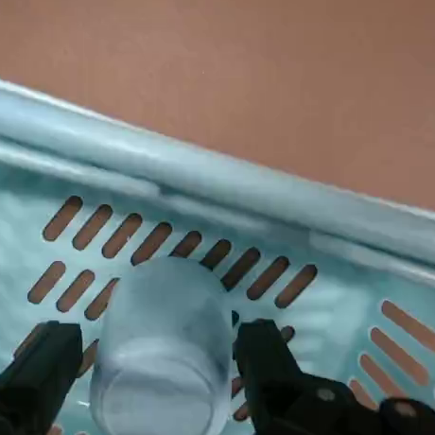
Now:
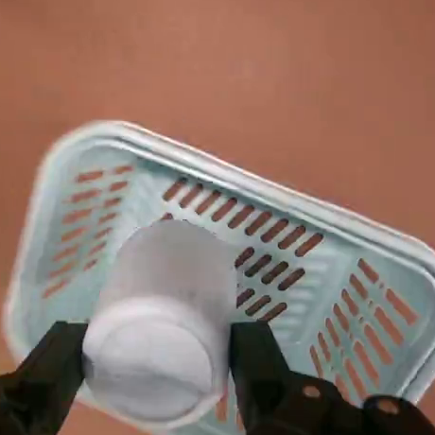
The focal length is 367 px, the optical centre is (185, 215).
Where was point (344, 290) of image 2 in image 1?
[365, 357]
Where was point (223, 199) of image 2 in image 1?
[148, 226]
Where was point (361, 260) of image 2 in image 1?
[388, 303]
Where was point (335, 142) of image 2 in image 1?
[319, 114]
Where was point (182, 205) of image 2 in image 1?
[79, 245]
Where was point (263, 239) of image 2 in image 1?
[225, 285]
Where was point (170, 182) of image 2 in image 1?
[54, 206]
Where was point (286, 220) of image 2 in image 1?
[256, 252]
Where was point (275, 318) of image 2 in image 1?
hidden
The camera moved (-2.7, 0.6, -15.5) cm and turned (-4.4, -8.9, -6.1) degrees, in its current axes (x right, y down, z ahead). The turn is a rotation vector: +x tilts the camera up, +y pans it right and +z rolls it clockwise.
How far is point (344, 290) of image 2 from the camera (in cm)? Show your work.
Same point in image 1: (365, 357)
Lens distortion: small
Without the rotation = (365, 357) rotated by (4.4, 8.9, 6.1) degrees = (419, 359)
Shift in x = 419 − 344 = 75 px
Pixels from centre = 419 − 185 = 234 px
Depth = (focal length × move right − pixels from centre × move ahead) / shift = (367 × (-2.7) − 234 × (-15.5)) / 75 = (-990.9 − (-3627)) / 75 = 2636.1 / 75 = 35.1 cm
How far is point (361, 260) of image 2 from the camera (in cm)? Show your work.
Same point in image 1: (388, 303)
Lens distortion: small
Without the rotation = (388, 303) rotated by (4.4, 8.9, 6.1) degrees = (455, 307)
Shift in x = 455 − 361 = 94 px
Pixels from centre = 455 − 185 = 270 px
Depth = (focal length × move right − pixels from centre × move ahead) / shift = (367 × (-2.7) − 270 × (-15.5)) / 94 = (-990.9 − (-4185)) / 94 = 3194.1 / 94 = 34.0 cm
